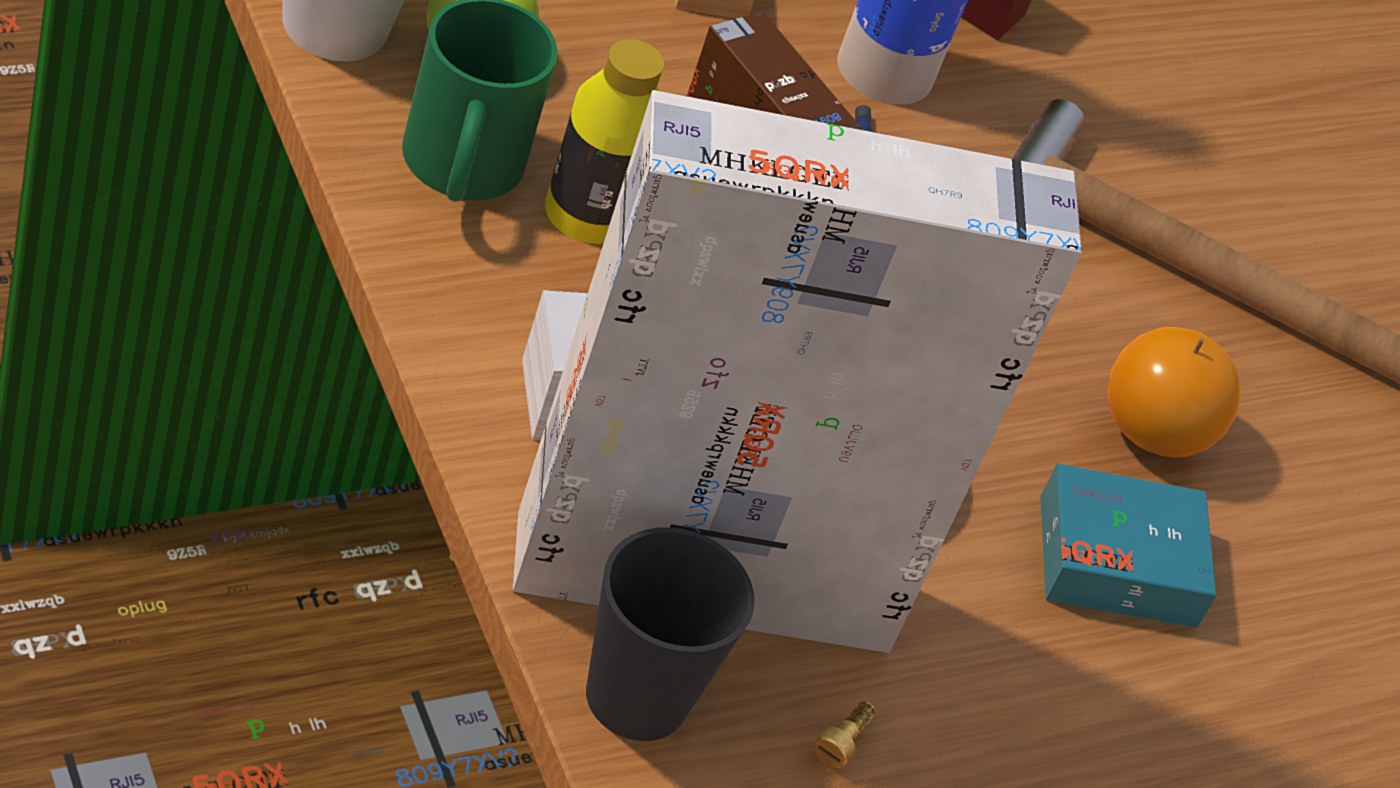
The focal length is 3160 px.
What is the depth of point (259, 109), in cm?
232.3
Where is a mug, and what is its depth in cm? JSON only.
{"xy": [471, 115], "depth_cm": 167.7}
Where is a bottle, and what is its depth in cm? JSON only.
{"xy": [602, 141], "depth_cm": 168.9}
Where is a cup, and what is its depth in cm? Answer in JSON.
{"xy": [670, 607], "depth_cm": 153.7}
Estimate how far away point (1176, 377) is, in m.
1.70
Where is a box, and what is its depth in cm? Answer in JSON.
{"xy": [1127, 545], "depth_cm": 165.3}
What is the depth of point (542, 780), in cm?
258.7
